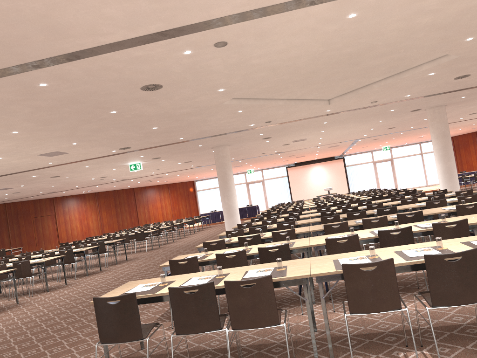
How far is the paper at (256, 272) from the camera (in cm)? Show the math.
Opposite edges: (242, 277), (274, 267)
Real size ≈ 34.8 cm
Apparent size = √((274 - 242)² + (277 - 267)²) = 34 px
Focal length ≈ 410 px
Depth = focal length · real size / apparent size = 410 · 34.8 / 34 = 419.6 cm
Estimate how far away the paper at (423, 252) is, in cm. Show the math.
Opposite edges: (401, 251), (440, 253)
Real size ≈ 38.8 cm
Apparent size = √((440 - 401)² + (253 - 251)²) = 39 px
Depth = focal length · real size / apparent size = 410 · 38.8 / 39 = 407.9 cm
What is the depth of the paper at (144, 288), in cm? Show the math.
Opposite edges: (124, 293), (160, 282)
Real size ≈ 41.4 cm
Apparent size = √((160 - 124)² + (293 - 282)²) = 38 px
Depth = focal length · real size / apparent size = 410 · 41.4 / 38 = 446.7 cm
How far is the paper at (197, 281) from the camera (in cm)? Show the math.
Opposite edges: (180, 285), (215, 275)
Real size ≈ 40.0 cm
Apparent size = √((215 - 180)² + (285 - 275)²) = 36 px
Depth = focal length · real size / apparent size = 410 · 40.0 / 36 = 455.6 cm
